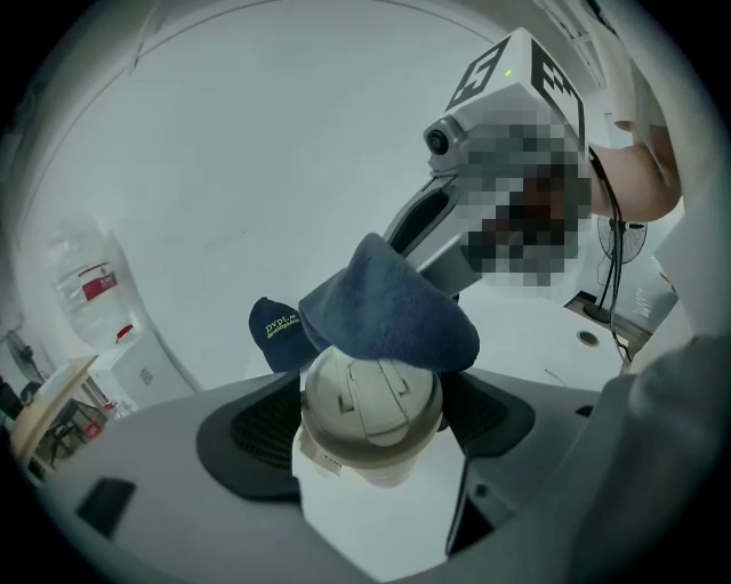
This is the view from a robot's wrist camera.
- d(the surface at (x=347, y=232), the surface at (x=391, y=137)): 0.348 m
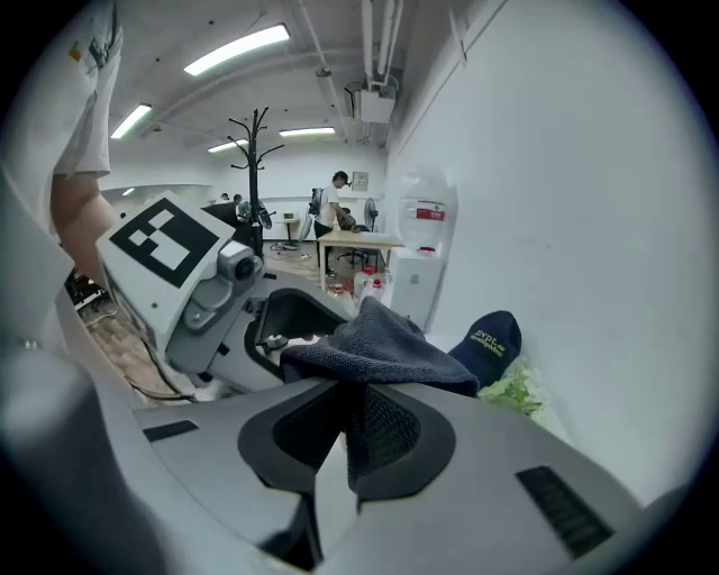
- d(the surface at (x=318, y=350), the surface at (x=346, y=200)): 4.765 m
